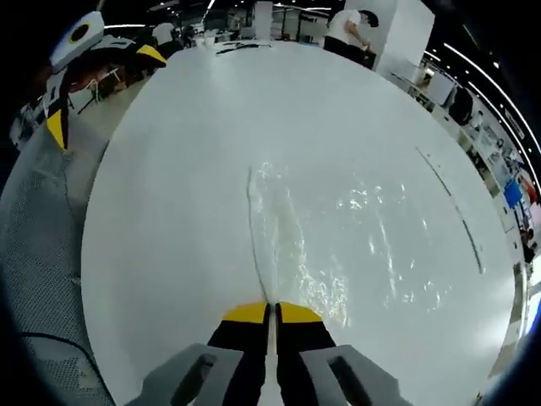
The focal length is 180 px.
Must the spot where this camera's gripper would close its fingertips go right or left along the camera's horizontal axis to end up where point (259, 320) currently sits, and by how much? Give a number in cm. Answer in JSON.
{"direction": "left", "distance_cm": 1.7}

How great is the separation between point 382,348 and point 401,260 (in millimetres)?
91

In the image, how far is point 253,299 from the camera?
12.1cm

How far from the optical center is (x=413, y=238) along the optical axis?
15.8cm

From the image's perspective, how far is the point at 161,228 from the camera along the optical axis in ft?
0.46

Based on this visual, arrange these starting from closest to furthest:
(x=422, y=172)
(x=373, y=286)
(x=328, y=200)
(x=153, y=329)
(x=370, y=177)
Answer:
(x=153, y=329) → (x=373, y=286) → (x=328, y=200) → (x=370, y=177) → (x=422, y=172)

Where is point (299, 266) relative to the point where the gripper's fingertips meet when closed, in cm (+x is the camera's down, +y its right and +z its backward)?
(-1.6, 1.1, -0.9)

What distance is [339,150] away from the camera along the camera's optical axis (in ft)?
0.69

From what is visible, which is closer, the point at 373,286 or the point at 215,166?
the point at 373,286

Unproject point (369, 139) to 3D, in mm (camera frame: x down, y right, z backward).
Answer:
(-122, 157, -235)

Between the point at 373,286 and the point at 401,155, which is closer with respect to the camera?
the point at 373,286

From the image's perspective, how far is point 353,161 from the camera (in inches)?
7.99

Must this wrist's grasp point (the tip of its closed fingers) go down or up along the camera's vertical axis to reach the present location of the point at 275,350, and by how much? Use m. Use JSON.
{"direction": "down", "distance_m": 0.042}

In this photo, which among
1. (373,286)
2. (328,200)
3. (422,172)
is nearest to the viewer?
(373,286)

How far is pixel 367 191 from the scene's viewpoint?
0.593 feet

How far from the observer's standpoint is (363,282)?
0.434ft

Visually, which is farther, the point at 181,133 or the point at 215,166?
the point at 181,133

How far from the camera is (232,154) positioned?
0.19 metres

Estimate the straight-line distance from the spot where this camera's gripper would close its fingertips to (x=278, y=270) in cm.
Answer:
1.6

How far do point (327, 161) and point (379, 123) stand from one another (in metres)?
0.22

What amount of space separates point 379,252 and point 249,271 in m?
0.12

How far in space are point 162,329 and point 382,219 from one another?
231mm

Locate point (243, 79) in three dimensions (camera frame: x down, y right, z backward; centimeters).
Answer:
(-30.8, -6.4, -31.2)

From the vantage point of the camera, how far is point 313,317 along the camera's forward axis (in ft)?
0.27

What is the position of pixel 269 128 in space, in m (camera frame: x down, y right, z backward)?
(-0.115, -0.003, -0.216)

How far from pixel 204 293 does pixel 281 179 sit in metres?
0.12

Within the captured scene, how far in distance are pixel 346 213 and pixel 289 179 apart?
6.6 cm
